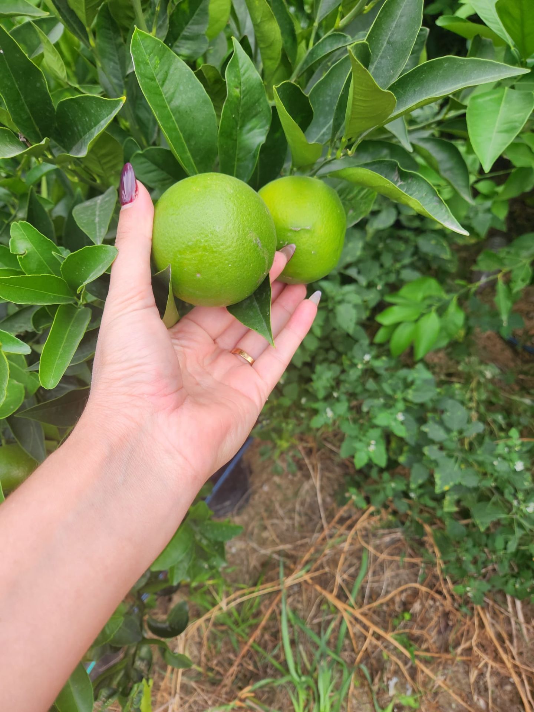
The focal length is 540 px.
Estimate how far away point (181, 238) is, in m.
0.263
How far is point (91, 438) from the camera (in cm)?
28.2
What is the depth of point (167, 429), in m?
0.311
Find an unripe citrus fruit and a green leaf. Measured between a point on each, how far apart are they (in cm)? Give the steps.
Unripe citrus fruit: pixel (213, 239), depth ≈ 26.0 cm
Green leaf: pixel (177, 103), depth ≈ 26.0 cm
Difference across the image ≈ 6.8 cm
Depth difference = 26.0 − 26.0 = 0.0 cm
Straight-line distance = √(difference across the image² + depth difference²) = √(6.8² + 0.0²) = 6.8 cm
